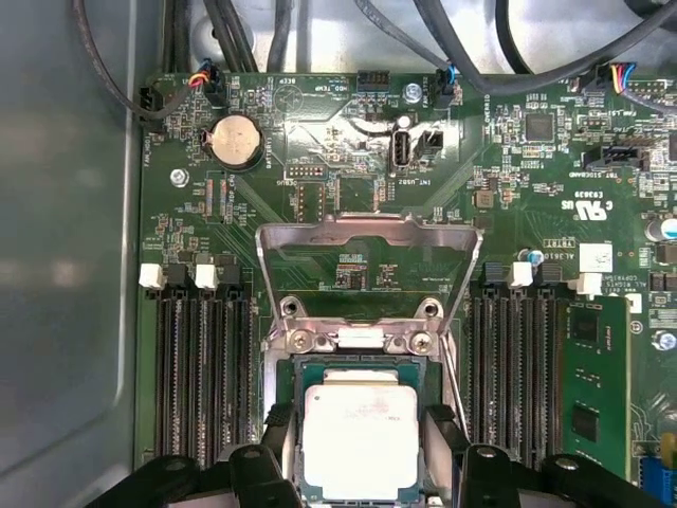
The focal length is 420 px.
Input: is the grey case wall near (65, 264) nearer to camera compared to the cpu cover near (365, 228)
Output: yes
